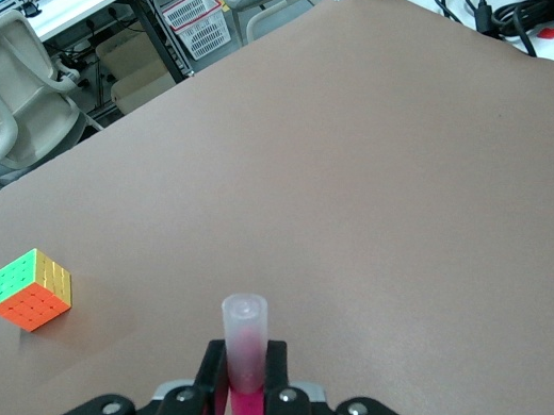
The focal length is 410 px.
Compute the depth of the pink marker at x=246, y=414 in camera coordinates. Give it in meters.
0.153 meters, roughly.
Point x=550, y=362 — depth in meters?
Somewhere near 0.274 meters.
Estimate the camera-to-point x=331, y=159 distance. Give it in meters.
Estimated at 0.487 meters.
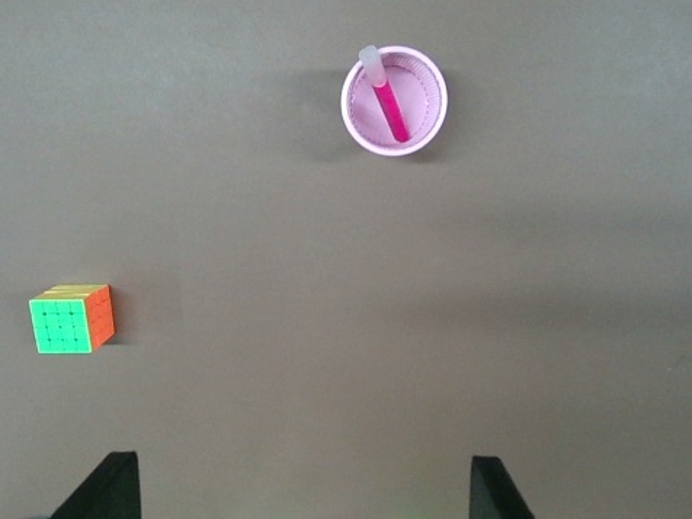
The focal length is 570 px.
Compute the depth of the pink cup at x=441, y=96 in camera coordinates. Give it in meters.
0.484 meters, roughly.
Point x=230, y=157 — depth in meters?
Somewhere near 0.592 meters.
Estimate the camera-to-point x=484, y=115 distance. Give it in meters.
Estimated at 0.575 meters.
